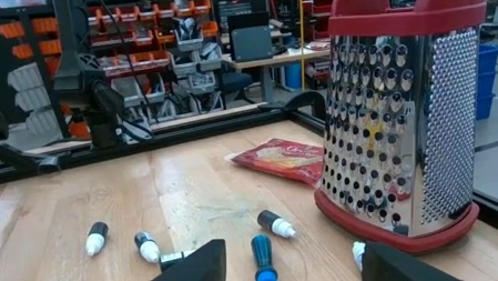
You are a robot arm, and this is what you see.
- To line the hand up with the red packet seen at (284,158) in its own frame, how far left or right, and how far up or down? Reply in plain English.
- Move 0.028m to the right and 0.087m down.
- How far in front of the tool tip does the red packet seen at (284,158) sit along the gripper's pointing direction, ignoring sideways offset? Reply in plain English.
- The red packet seen at (284,158) is 0.425m ahead.
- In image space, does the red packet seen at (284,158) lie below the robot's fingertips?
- No.
